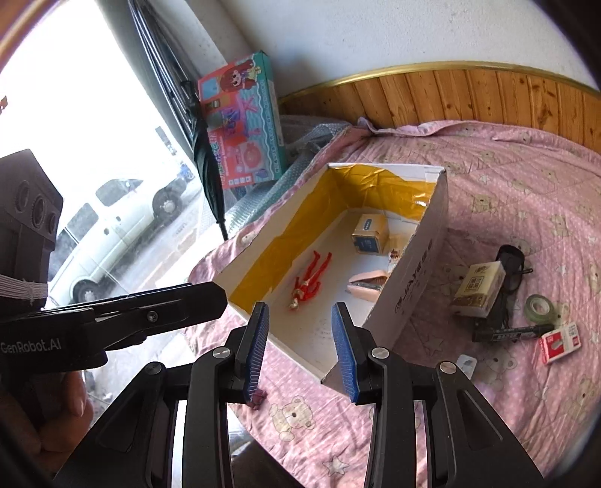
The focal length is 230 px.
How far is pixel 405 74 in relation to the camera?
0.47 metres

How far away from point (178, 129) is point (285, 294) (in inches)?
36.90

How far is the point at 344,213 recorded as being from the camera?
47.8 centimetres

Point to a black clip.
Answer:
(511, 259)

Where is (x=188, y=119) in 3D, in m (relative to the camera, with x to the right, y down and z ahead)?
(-0.428, -0.509, 0.732)

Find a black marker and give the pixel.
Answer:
(511, 332)

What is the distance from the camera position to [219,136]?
0.75 metres

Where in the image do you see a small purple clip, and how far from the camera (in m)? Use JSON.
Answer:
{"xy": [257, 400], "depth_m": 0.273}

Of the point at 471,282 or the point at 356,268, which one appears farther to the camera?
the point at 356,268

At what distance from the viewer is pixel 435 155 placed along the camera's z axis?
46.3 centimetres

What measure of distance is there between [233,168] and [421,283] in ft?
2.42

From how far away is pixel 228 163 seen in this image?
2.574 feet

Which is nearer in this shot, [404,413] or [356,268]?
[404,413]

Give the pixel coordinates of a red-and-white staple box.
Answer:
(560,342)

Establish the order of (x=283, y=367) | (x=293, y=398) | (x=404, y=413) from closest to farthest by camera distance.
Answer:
(x=404, y=413), (x=293, y=398), (x=283, y=367)

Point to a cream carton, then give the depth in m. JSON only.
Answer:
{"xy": [477, 287], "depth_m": 0.214}

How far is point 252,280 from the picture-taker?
364 mm

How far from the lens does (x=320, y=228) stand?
444 mm

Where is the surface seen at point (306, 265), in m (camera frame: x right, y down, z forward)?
(0.017, 0.031, 0.427)

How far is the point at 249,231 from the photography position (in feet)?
1.90

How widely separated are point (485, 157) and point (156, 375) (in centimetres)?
64.5

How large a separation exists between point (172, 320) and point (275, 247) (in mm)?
296
